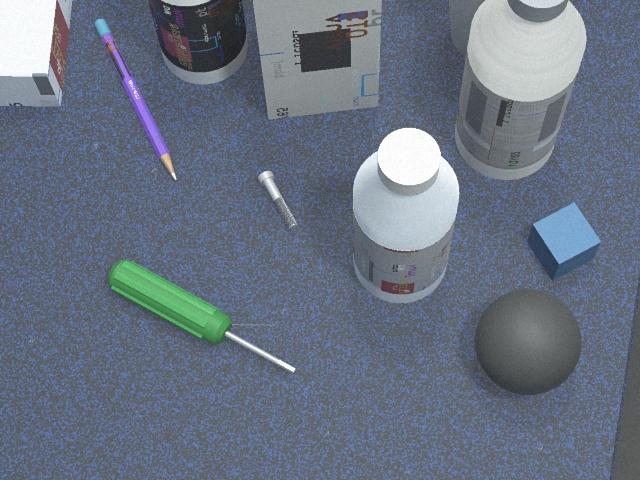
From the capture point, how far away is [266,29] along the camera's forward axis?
0.707 metres

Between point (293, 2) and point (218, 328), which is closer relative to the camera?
point (293, 2)

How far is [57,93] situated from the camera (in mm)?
801

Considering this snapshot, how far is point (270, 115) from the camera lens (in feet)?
2.619

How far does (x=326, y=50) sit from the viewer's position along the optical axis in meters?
0.735

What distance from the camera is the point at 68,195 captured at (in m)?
0.789

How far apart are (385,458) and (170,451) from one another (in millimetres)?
117

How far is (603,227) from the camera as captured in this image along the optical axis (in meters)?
0.773

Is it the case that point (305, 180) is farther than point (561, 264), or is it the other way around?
point (305, 180)

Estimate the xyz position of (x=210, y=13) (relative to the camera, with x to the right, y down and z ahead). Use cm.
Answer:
(-6.1, -12.5, 74.3)

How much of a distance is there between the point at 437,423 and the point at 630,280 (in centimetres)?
13.9

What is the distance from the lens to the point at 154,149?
31.43 inches

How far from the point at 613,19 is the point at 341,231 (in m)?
0.217

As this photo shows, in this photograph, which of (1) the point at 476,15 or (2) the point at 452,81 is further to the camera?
(2) the point at 452,81

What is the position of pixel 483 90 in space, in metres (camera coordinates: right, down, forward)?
(0.085, -0.078, 0.702)

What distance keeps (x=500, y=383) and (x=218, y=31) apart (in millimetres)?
253

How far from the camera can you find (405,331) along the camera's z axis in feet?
2.470
